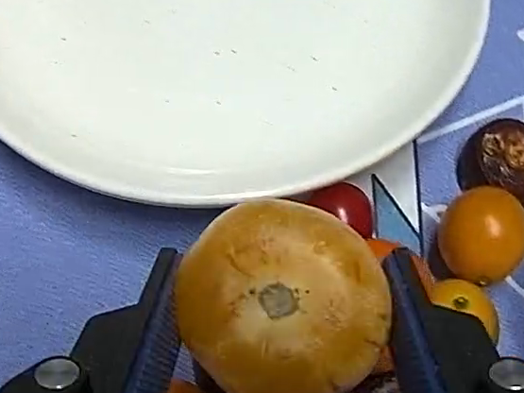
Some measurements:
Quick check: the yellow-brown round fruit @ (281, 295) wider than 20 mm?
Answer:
yes
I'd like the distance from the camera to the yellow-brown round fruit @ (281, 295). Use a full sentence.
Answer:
From where the picture was taken, the yellow-brown round fruit @ (281, 295) is about 98 mm away.
